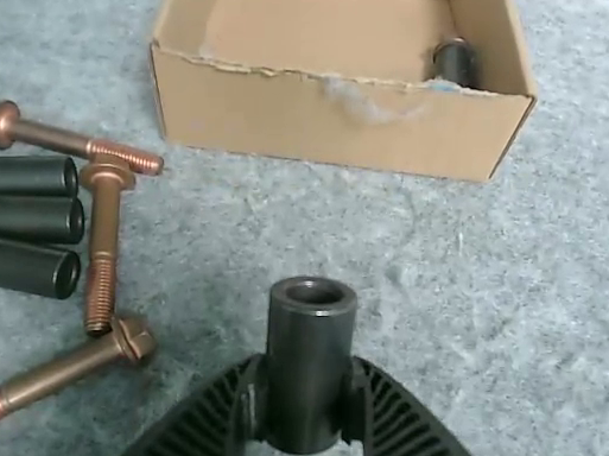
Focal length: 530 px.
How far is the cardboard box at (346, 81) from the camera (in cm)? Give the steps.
True size ≈ 15.5 cm
Edge pixels: (156, 81), (533, 81)
Size in the image = 533 − 156 = 377 px
Depth = focal length × true size / size in the image = 530 × 15.5 / 377 = 21.8 cm
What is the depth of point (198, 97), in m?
0.219
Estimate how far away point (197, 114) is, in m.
0.227
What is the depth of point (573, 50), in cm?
32.9
